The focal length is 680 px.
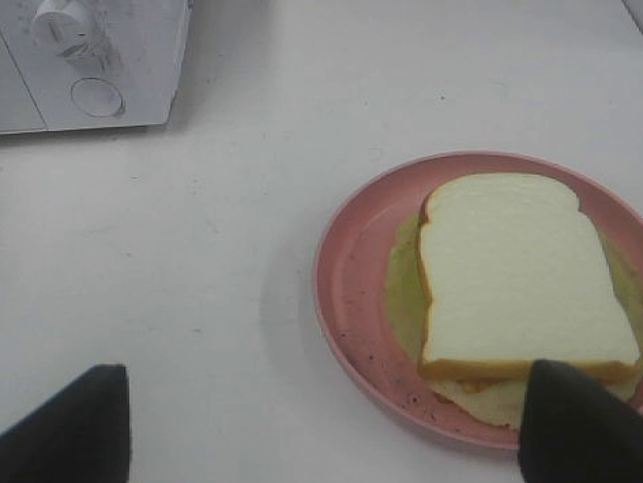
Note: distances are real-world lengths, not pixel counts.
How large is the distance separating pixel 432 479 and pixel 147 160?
31.5 cm

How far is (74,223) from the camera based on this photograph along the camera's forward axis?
48.6 centimetres

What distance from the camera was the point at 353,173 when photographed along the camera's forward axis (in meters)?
0.50

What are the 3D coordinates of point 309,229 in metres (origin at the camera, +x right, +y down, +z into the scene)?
(-0.008, -0.008, 0.468)

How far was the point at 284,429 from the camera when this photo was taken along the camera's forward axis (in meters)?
0.38

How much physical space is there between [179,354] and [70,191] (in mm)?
173

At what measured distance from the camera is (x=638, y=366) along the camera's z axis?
1.140 feet

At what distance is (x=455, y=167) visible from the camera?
0.46 m

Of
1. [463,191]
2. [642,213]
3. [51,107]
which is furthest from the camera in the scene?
[51,107]

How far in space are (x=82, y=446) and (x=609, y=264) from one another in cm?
34.0

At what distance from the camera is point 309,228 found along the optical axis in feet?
1.54

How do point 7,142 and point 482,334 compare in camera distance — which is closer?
point 482,334

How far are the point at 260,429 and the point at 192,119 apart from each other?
0.28 metres

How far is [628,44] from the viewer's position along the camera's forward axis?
1.908 feet

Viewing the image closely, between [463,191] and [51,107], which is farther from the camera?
[51,107]

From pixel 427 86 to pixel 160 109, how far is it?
21.6 cm

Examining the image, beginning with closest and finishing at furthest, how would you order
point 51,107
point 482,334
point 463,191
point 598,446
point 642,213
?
point 598,446, point 482,334, point 463,191, point 642,213, point 51,107

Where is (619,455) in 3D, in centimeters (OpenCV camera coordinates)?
(3.8, 2.7, 8.7)

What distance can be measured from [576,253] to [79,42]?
33.5 cm

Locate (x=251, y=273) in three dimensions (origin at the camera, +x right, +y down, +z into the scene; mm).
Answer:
(-46, 21, 447)

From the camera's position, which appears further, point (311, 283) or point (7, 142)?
point (7, 142)

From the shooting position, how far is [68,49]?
0.45 m

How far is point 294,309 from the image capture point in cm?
42.7
